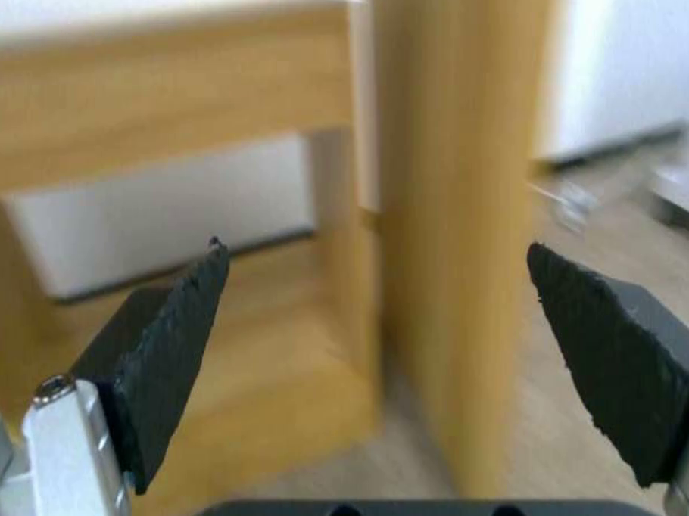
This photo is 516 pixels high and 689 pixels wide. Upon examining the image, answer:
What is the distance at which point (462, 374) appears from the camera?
0.46m

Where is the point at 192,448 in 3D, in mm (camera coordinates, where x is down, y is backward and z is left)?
(204, -526, 216)

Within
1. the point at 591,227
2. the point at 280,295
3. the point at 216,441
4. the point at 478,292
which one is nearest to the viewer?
the point at 478,292

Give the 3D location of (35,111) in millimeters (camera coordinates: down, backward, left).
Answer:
(-95, -321, 266)

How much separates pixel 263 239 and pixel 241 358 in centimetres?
39.6

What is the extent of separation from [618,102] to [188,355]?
1.44 meters

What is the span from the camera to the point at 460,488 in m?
0.53

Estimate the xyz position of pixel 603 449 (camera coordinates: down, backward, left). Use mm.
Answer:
(217, -546, -391)

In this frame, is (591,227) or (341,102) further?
(591,227)

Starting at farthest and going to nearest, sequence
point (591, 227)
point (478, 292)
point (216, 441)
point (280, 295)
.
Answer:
point (591, 227), point (280, 295), point (216, 441), point (478, 292)

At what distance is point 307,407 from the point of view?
1.804 feet

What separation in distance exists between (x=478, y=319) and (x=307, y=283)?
0.41 meters

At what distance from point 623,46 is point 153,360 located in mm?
1403

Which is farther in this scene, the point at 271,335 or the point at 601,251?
the point at 601,251

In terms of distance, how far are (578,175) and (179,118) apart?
123.4cm

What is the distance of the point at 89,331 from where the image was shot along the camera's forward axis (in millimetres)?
696

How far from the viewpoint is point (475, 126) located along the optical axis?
34.9 cm

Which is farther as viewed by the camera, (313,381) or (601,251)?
(601,251)

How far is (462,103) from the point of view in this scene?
365 mm

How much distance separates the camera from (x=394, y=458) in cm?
57.7

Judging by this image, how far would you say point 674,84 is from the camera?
3.871 ft

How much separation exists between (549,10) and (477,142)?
10.7 centimetres

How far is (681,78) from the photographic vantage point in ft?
3.86
